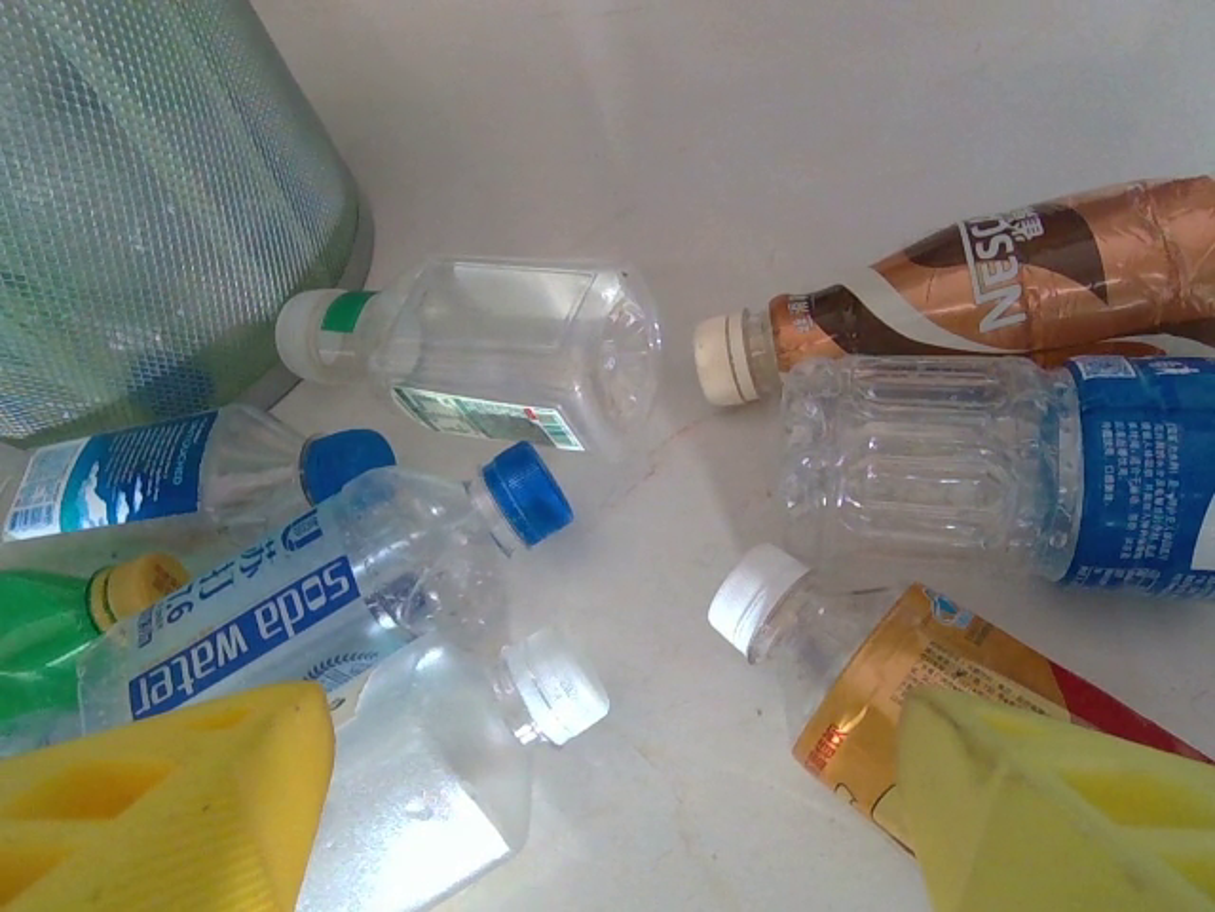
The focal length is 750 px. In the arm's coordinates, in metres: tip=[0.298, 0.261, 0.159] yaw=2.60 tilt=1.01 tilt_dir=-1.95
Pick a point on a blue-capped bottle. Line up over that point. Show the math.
Blue-capped bottle: pixel (390, 561)
Spot straight below the gripper: (735, 814)
Error right in the picture ~ -0.092 m
Error up in the picture ~ 0.066 m
Picture right, in the arm's axes = (cos(yaw), sin(yaw)) = (cos(2.60), sin(2.60)) = (-0.857, 0.516)
Picture up, in the arm's axes = (-sin(yaw), cos(yaw)) = (-0.516, -0.857)
Move = error right * picture right + error up * picture up = -0.092 * (-0.857, 0.516) + 0.066 * (-0.516, -0.857) = (0.045, -0.104) m
New position = tip + move = (0.298, 0.261) + (0.045, -0.104) = (0.343, 0.157) m
Length of the move = sqrt(0.045**2 + (-0.104)**2) = 0.113 m
Lined up already (within 0.02 m)? 0.113 >= 0.02, so no
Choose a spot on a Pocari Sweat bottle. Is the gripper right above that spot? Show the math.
Pocari Sweat bottle: pixel (1069, 474)
Spot straight below the gripper: (735, 814)
Error right in the picture ~ 0.093 m
Error up in the picture ~ 0.069 m
Picture right, in the arm's axes = (cos(yaw), sin(yaw)) = (cos(2.60), sin(2.60)) = (-0.857, 0.516)
Picture up, in the arm's axes = (-sin(yaw), cos(yaw)) = (-0.516, -0.857)
Move = error right * picture right + error up * picture up = 0.093 * (-0.857, 0.516) + 0.069 * (-0.516, -0.857) = (-0.115, -0.011) m
New position = tip + move = (0.298, 0.261) + (-0.115, -0.011) = (0.183, 0.250) m
Length of the move = sqrt((-0.115)**2 + (-0.011)**2) = 0.116 m
Lined up (within 0.02 m)? 0.116 >= 0.02, so no
